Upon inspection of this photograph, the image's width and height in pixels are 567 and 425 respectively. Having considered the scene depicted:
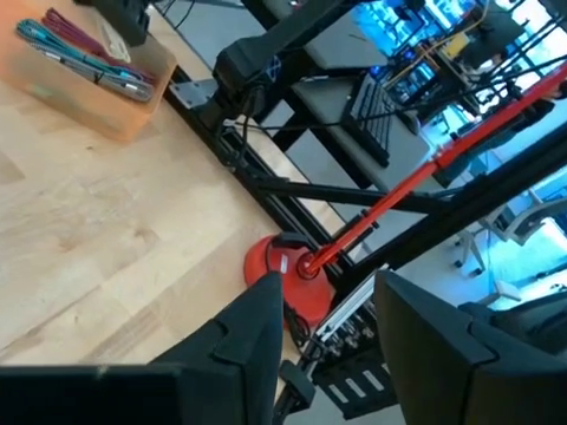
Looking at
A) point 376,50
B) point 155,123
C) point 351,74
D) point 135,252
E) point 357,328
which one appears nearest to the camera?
point 135,252

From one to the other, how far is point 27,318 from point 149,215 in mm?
184

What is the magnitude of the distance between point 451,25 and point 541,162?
317.1 cm

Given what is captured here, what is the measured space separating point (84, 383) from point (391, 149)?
40.89 inches

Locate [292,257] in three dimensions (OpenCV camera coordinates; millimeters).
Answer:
(13, 67, 564)

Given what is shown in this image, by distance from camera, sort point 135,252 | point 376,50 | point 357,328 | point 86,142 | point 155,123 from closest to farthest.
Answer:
point 135,252 → point 86,142 → point 155,123 → point 357,328 → point 376,50

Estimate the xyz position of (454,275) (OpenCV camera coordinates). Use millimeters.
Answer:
(1516, 560, 3349)

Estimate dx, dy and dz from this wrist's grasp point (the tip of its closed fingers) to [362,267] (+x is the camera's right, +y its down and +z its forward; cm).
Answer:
(11.2, 6.7, 49.4)

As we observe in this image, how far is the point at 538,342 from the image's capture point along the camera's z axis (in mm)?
582

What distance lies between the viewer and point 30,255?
1.216 ft

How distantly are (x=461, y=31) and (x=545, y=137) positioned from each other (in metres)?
3.11

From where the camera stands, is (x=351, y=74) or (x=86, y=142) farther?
(x=351, y=74)

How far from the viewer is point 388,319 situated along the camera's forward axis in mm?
93

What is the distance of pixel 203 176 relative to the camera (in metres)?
0.60

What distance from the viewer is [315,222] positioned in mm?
693

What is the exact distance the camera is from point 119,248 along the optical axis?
0.44 meters

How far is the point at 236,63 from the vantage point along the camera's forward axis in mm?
562

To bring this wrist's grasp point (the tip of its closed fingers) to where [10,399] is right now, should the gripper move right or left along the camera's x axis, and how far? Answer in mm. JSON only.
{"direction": "left", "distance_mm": 39}

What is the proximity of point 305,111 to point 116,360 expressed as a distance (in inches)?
26.79

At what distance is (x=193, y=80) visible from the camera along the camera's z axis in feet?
2.36

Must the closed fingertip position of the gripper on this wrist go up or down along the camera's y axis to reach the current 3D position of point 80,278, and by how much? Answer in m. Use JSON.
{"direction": "down", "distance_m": 0.046}

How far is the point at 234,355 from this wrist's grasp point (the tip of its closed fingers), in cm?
5.2

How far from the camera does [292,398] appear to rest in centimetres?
47.2

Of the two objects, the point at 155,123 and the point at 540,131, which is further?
the point at 155,123

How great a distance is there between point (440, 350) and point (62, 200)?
0.45m

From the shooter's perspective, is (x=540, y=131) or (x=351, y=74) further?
(x=351, y=74)

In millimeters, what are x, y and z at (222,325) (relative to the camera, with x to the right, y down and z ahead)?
(-11, 21, 72)
